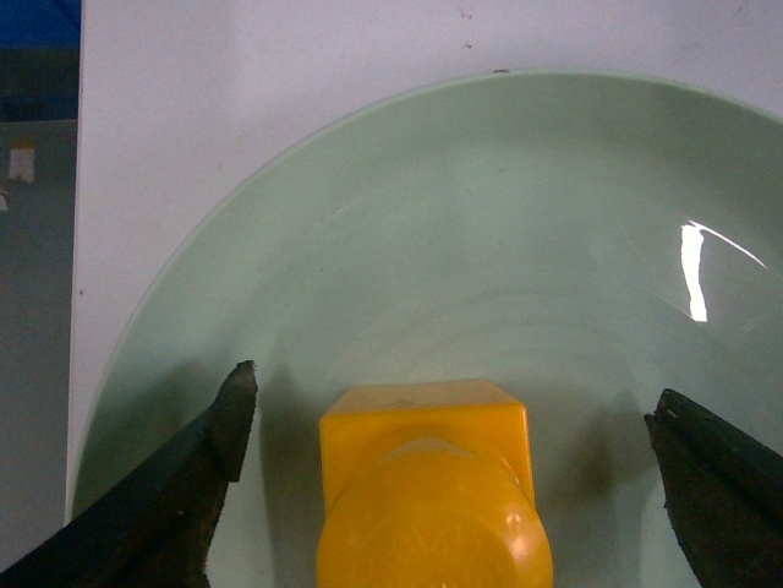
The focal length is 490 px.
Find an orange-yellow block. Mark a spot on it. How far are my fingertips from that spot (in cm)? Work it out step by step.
Where the fingertips would meet: pixel (444, 414), depth: about 10.0 cm
Orange-yellow block: pixel (431, 501), depth: about 6.7 cm
Forward = object depth - fingertip depth = 6.7 - 10.0 = -3.3 cm
Right of the fingertips: about -0.5 cm
Down from the fingertips: about 0.5 cm
Straight-line distance = sqrt(forward^2 + right^2 + down^2) = sqrt((-3.3)^2 + (-0.5)^2 + 0.5^2) = 3.4 cm
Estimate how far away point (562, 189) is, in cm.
10.9
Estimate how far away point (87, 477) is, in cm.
9.1
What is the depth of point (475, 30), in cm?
11.9
